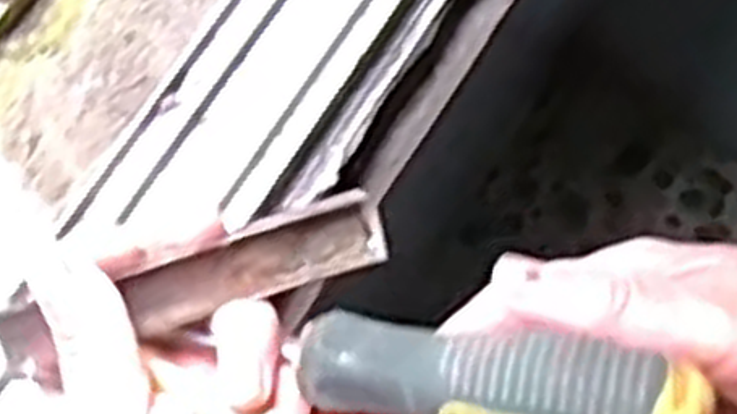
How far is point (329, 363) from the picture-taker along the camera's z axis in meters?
0.345

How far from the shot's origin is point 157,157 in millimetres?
495

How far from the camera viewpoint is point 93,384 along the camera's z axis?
33.4 cm

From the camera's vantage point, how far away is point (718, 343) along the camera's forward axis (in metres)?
0.336

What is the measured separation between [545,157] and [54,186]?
143.5 centimetres

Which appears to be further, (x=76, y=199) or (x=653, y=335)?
(x=76, y=199)

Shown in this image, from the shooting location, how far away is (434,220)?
5.770ft

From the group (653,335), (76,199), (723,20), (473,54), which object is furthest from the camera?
(723,20)

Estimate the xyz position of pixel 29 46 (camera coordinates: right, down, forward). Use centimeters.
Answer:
(-13.7, -6.5, 50.6)

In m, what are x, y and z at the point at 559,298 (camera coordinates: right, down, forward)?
(0.050, 0.024, 0.340)

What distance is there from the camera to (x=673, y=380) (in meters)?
0.315

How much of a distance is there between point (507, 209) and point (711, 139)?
297mm

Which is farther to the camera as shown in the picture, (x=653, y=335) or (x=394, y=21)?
(x=394, y=21)

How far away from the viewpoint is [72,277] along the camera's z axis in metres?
0.334

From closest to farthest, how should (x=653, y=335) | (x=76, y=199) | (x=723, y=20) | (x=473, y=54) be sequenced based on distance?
1. (x=653, y=335)
2. (x=76, y=199)
3. (x=473, y=54)
4. (x=723, y=20)

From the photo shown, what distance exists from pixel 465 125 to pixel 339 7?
131.7 cm

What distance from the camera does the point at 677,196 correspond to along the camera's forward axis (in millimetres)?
1804

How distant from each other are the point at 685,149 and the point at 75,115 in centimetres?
147.4

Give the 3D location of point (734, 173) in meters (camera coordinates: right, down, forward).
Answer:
(0.510, -0.047, 1.812)

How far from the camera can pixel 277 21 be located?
1.676 feet

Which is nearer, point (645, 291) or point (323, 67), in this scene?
point (645, 291)

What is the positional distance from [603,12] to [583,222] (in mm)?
313

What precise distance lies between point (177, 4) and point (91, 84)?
4.9 centimetres
